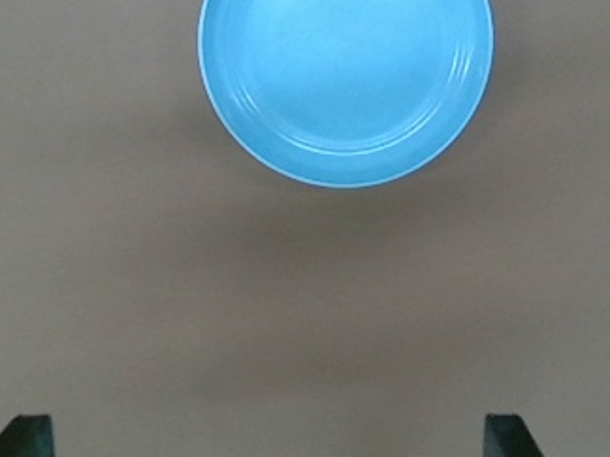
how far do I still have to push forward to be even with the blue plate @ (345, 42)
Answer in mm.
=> 354 millimeters
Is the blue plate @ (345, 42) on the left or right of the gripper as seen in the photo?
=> right
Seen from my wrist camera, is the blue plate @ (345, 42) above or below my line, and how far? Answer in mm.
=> up by 110 millimeters
